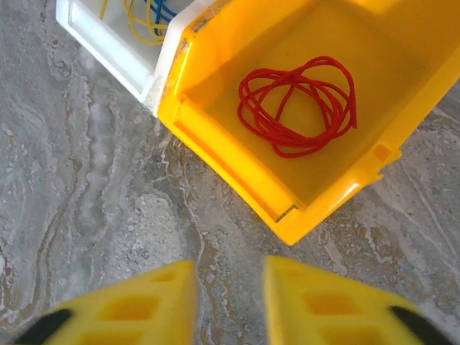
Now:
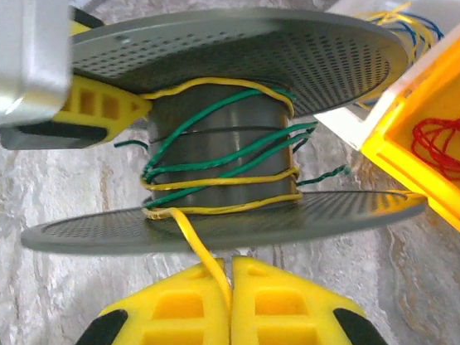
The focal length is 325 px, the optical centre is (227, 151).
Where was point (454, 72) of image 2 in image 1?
[293, 3]
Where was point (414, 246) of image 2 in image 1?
[229, 254]
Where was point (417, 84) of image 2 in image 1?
[216, 10]
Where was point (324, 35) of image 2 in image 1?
out of view
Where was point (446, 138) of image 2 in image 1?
[282, 99]
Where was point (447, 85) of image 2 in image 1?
[290, 24]
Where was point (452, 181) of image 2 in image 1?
[283, 160]
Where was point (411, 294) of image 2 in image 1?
[217, 325]
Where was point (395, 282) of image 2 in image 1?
[199, 308]
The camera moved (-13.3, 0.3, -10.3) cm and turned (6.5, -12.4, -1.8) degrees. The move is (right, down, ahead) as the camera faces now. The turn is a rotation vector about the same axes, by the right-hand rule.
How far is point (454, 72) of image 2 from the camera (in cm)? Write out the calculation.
Match in image 1: (293, 3)
Lens distortion: small
With the camera's turn undone = (293, 3) rotated by (-6.5, 12.4, 1.8) degrees = (370, 40)
Disparity in x = 370 - 454 = -84 px
Pixels from centre = 370 - 227 = 143 px
Depth = (focal length · move right - pixels from centre · move ahead) / disparity = (325 · (-13.3) - 143 · (-10.3)) / (-84) = (-4322.5 - (-1472.9)) / (-84) = -2849.6 / (-84) = 33.9 cm
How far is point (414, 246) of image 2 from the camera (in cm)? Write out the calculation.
Match in image 1: (229, 254)
Lens distortion: small
With the camera's turn undone = (229, 254) rotated by (-6.5, 12.4, 1.8) degrees = (298, 301)
Disparity in x = 298 - 414 = -116 px
Pixels from centre = 298 - 227 = 71 px
Depth = (focal length · move right - pixels from centre · move ahead) / disparity = (325 · (-13.3) - 71 · (-10.3)) / (-116) = (-4322.5 - (-731.3)) / (-116) = -3591.2 / (-116) = 31.0 cm
